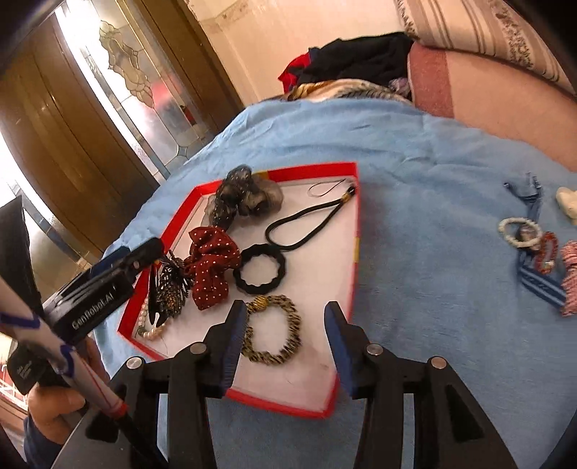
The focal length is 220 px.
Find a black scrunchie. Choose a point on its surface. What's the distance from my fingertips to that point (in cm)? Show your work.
Where the fingertips would meet: at (286, 310), depth ≈ 12.9 cm
Black scrunchie: at (257, 249), depth ≈ 23.2 cm
Forward = object depth - fingertip depth = 23.2 - 12.9 = 10.3 cm
Right of the fingertips ≈ -3.0 cm
Down from the fingertips ≈ -3.6 cm
Total distance = √(forward² + right² + down²) = √(10.3² + (-3.0)² + (-3.6)²) = 11.3 cm
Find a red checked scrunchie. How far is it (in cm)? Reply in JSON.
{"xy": [215, 253], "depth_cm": 19.4}
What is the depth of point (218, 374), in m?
0.07
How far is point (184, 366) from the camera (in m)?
0.07
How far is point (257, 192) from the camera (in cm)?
24.5
